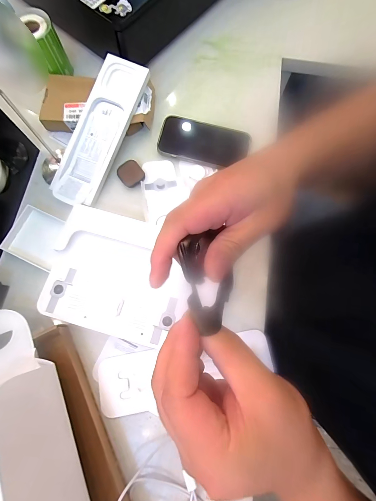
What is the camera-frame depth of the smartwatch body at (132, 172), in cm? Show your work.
Edges: (123, 162), (138, 185)
True size across the view ≈ 4.3 cm
Size in pixels = √((138 - 123)² + (185 - 162)²) = 27 px
Focal length ≈ 250 px
Depth = focal length · true size / size in pixels = 250 · 4.3 / 27 = 39.8 cm
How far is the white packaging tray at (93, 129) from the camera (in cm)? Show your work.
Edges: (129, 61), (67, 204)
True size across the view ≈ 24.5 cm
Size in pixels = √((129 - 67)² + (204 - 61)²) = 156 px
Depth = focal length · true size / size in pixels = 250 · 24.5 / 156 = 39.3 cm
